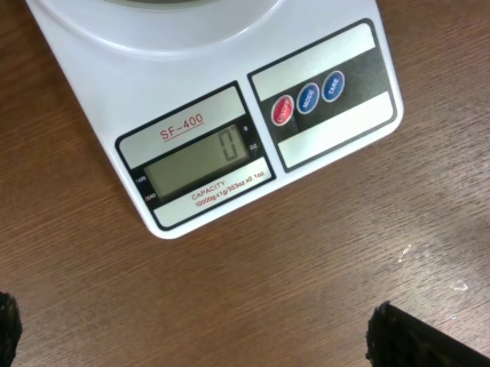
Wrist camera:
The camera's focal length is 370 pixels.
Not the length, the width: how wide is the small display located at [216, 153]? -> Around 18 millimeters, I'd say.
What's the distance from my viewpoint to the blue MODE button located at [333, 85]? -> 189 millimeters from the camera.
Report the depth value at the small display located at [216, 153]. -> It's 191 millimeters away.
How much length does the small display located at [216, 153] have? -> It's about 51 millimeters long.
distance from camera to the scale located at [231, 77]? -> Roughly 182 millimeters.
